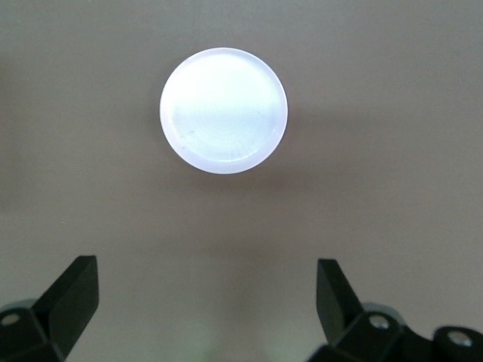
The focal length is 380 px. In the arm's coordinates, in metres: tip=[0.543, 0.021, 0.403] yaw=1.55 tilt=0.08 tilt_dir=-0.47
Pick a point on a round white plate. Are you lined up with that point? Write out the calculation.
Round white plate: at (223, 111)
Going straight down, the gripper lands at: (234, 121)
Gap right in the image ≈ -0.015 m
Gap up in the image ≈ 0.016 m
Image right, in the arm's axes = (cos(yaw), sin(yaw)) = (cos(1.55), sin(1.55)) = (0.021, 1.000)
Image up, in the arm's axes = (-sin(yaw), cos(yaw)) = (-1.000, 0.021)
Move = gap right × image right + gap up × image up = -0.015 × (0.021, 1.000) + 0.016 × (-1.000, 0.021) = (-0.016, -0.015) m
Goal = tip + move = (0.543, 0.021) + (-0.016, -0.015) = (0.527, 0.006) m
Length of the move = √((-0.016)² + (-0.015)²) = 0.022 m
Lined up (within 0.02 m)? 0.022 ≥ 0.02, so no
